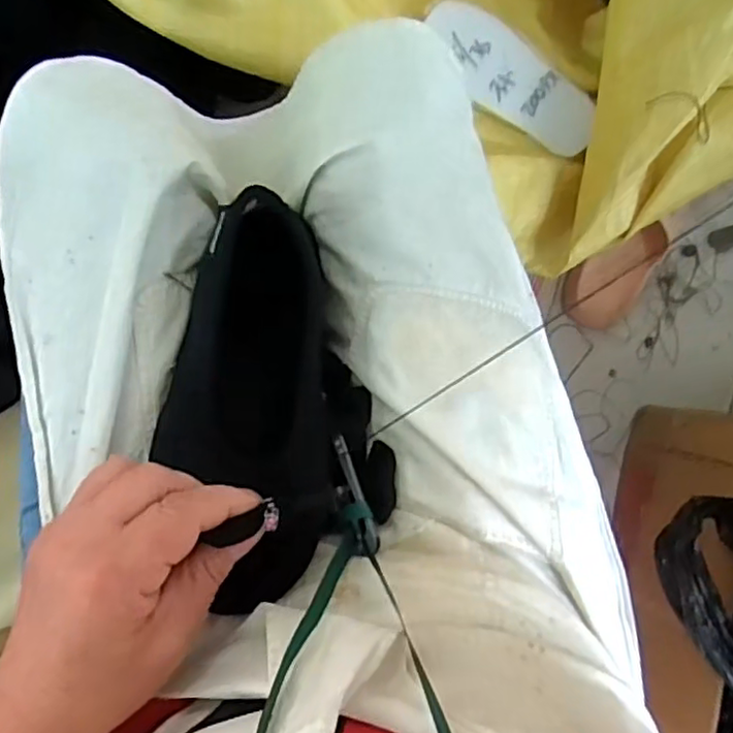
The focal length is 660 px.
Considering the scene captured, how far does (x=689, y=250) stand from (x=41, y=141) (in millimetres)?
804

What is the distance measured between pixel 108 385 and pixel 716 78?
528mm

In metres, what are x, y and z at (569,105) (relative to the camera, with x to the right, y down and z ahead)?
(0.199, -0.255, 0.644)

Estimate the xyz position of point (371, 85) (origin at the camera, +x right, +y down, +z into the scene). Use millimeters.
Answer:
(3, -162, 380)

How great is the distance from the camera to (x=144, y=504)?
0.283 m

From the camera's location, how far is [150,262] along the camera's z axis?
368 millimetres

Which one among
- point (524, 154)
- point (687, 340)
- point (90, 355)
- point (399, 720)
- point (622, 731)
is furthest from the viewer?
point (687, 340)

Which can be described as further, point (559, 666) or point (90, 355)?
point (90, 355)

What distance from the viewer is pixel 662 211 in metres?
0.618

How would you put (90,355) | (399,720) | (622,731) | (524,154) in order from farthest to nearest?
(524,154), (90,355), (622,731), (399,720)

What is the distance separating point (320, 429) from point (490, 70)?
0.448 m

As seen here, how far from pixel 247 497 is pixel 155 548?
53 millimetres

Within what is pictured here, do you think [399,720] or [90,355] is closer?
[399,720]

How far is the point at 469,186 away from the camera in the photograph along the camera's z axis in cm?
38.1

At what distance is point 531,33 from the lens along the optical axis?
26.34 inches

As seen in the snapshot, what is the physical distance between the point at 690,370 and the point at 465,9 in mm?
537

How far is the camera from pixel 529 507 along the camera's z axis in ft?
1.232

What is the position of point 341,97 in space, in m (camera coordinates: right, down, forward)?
(-0.015, -0.159, 0.390)

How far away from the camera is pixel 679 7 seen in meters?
0.545

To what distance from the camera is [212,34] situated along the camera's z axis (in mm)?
536

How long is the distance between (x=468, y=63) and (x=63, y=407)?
0.505m

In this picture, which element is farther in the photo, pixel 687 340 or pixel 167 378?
pixel 687 340

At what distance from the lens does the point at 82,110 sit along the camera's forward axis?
0.370 m
